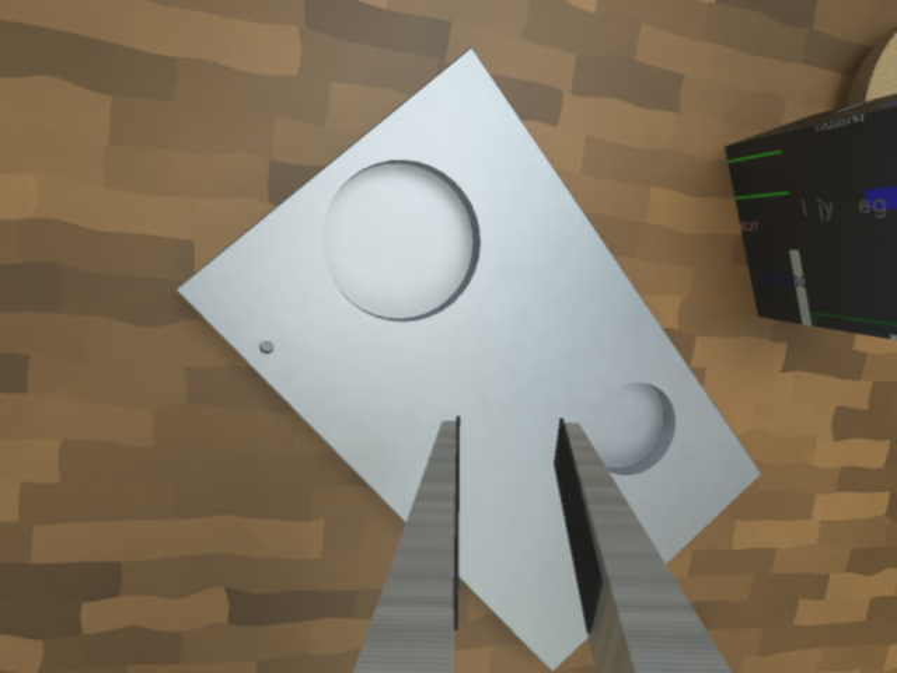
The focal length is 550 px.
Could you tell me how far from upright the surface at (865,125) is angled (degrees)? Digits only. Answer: 0
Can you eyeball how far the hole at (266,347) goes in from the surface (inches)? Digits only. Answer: 0.2
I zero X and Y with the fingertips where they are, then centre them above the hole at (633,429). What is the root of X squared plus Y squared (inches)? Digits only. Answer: 3.0
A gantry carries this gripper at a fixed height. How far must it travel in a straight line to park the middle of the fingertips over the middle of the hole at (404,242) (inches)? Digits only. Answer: 1.6
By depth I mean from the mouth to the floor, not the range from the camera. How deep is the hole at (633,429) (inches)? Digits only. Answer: 0.3
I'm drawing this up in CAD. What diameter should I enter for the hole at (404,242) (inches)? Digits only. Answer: 1.9
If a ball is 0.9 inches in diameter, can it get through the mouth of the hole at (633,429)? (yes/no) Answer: Yes.
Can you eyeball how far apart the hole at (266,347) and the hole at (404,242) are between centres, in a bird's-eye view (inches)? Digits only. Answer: 2.0
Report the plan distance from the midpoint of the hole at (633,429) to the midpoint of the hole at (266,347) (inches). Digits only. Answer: 5.0
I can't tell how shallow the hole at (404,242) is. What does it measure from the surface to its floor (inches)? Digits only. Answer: 0.3
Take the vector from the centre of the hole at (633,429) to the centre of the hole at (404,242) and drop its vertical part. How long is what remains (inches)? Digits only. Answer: 4.1
